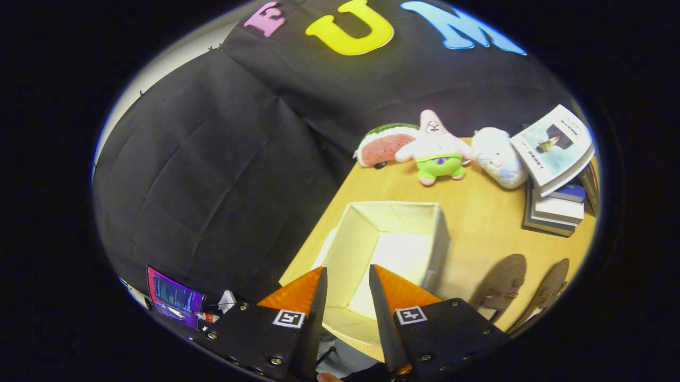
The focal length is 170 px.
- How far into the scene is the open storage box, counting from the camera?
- 45.1 centimeters.
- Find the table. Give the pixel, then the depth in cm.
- (478, 212), 32.9 centimeters
